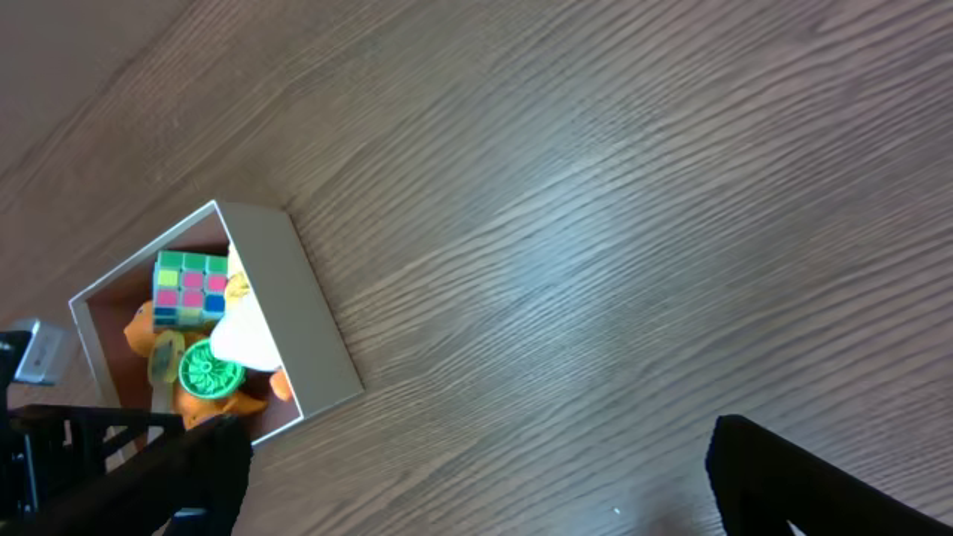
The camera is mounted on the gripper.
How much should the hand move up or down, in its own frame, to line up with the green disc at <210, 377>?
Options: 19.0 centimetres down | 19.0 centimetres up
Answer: 19.0 centimetres down
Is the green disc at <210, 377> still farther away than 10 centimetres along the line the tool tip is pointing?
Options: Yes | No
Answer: Yes
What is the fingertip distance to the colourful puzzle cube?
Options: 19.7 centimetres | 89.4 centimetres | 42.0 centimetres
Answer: 42.0 centimetres
